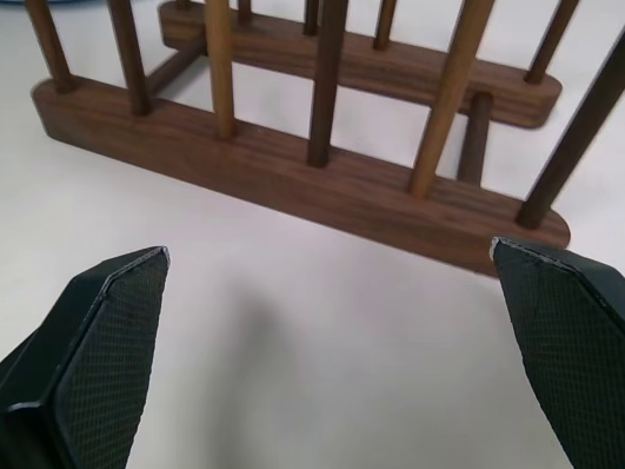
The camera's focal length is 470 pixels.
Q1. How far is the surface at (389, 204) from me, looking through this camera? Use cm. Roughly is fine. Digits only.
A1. 16

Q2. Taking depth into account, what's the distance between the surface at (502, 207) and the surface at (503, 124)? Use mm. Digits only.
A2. 93

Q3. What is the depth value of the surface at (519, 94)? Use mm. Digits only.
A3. 231

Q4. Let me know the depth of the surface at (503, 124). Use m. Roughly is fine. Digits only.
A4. 0.24

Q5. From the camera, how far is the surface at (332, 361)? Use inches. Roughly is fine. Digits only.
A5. 6

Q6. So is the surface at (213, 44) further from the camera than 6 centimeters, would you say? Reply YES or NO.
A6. YES.

